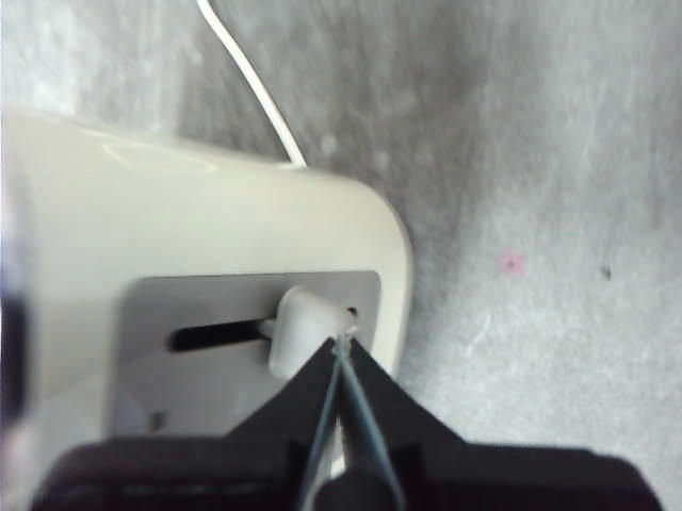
Estimate the camera's range to the spot at pixel [627, 197].
Options: 9.5 cm | 2.8 cm | 5.1 cm | 17.8 cm
17.8 cm
is the camera less than 33 cm away from the spot at pixel [421, 274]
Options: Yes | No
Yes
I'm checking: the spot at pixel [636, 103] further than 8 cm from the camera?
Options: Yes | No
Yes
How far off is the spot at pixel [516, 115] from whoever took this picture?
Options: 13.5 cm | 20.2 cm
20.2 cm
Say the depth of the spot at pixel [454, 374].
Options: 2.3 cm | 5.0 cm | 10.5 cm | 22.3 cm
22.3 cm
In this picture, how far from the camera is the spot at pixel [396, 164]?
Options: 16.3 cm | 11.0 cm | 24.1 cm | 7.5 cm
24.1 cm
distance camera the spot at pixel [613, 141]
Options: 9.8 cm | 18.0 cm
18.0 cm
